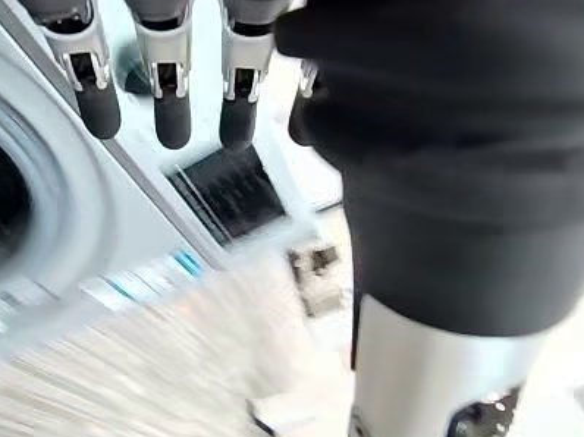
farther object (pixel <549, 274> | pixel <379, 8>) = pixel <549, 274>
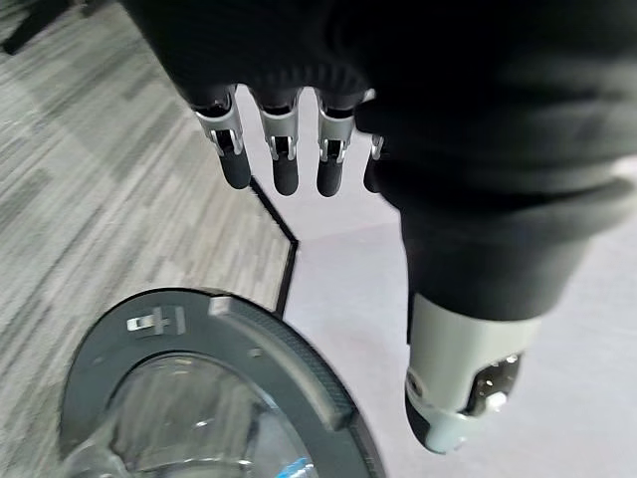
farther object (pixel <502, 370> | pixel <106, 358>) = pixel <106, 358>
